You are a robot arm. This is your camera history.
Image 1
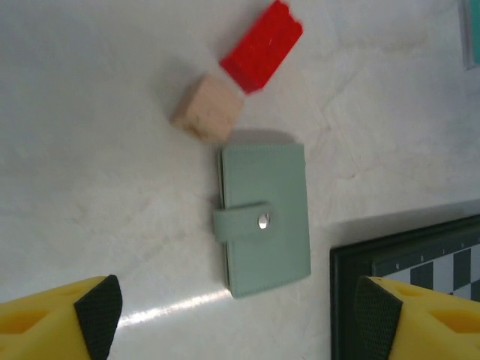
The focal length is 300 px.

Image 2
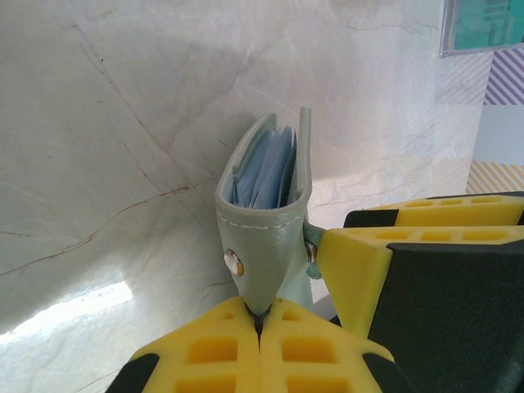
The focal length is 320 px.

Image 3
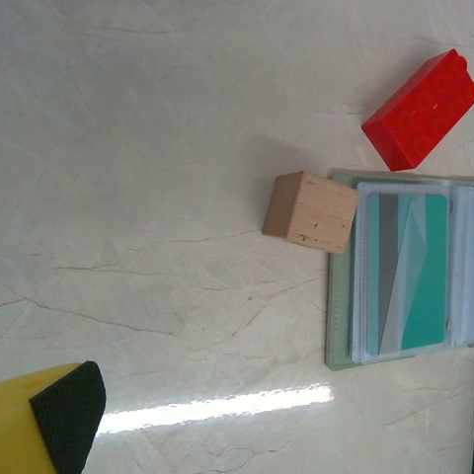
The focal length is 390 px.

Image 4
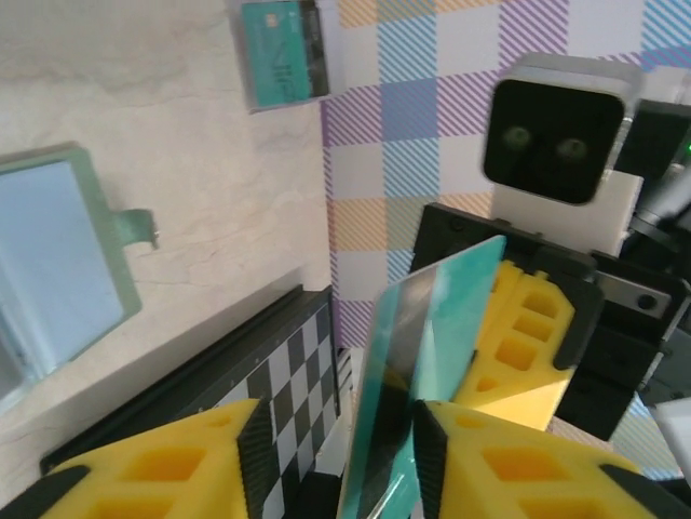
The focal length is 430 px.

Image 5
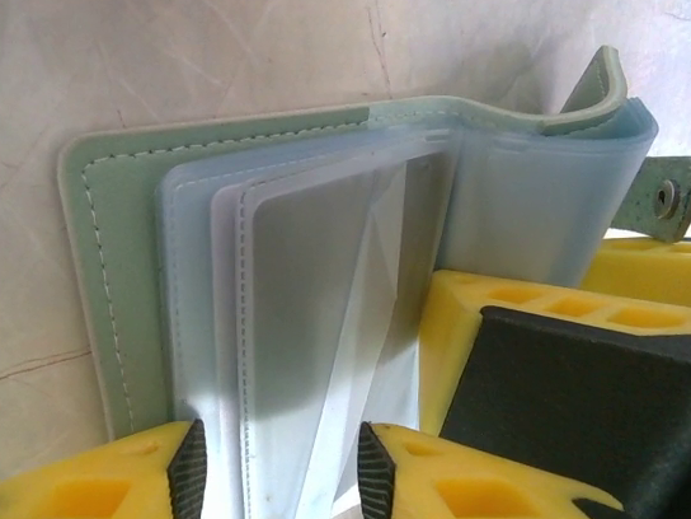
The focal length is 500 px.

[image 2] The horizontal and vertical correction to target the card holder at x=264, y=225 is 0.001 metres to the right and 0.037 metres up.
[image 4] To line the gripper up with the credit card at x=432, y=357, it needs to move 0.020 metres to the right.
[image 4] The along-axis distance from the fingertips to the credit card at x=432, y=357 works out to 0.008 metres.
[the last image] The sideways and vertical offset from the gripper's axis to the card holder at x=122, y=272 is 0.025 metres to the left and 0.036 metres up.
